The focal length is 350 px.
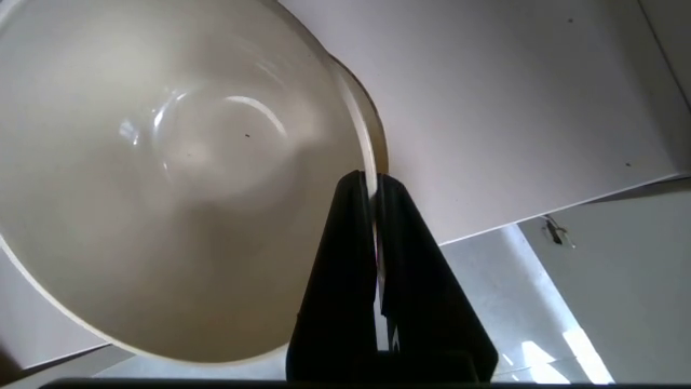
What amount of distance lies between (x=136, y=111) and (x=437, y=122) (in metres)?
0.153

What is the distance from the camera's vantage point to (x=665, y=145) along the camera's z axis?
0.534ft

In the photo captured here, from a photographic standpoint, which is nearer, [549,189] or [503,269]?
[549,189]

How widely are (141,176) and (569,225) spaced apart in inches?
12.94

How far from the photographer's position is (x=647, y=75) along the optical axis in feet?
0.540

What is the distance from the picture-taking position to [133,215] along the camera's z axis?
0.177 metres

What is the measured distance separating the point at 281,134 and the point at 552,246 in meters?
0.325

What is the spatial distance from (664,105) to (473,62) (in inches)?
3.51

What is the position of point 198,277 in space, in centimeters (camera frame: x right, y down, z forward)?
(-7.3, 4.3, 17.8)

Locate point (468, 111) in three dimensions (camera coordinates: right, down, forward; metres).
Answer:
(0.065, -0.042, 0.182)

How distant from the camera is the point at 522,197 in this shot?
17.9 centimetres

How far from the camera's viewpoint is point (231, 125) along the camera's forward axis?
0.596 ft

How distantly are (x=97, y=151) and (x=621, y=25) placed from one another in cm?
25.8

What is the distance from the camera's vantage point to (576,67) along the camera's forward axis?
171 millimetres

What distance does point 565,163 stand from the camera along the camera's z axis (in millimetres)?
175

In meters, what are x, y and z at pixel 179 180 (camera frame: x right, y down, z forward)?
(-0.087, -0.007, 0.188)

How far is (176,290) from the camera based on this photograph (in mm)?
172

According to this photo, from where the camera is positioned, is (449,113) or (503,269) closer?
(449,113)

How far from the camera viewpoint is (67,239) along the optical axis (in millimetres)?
158

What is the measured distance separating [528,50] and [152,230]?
0.211m

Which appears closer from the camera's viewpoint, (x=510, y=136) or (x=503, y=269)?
(x=510, y=136)
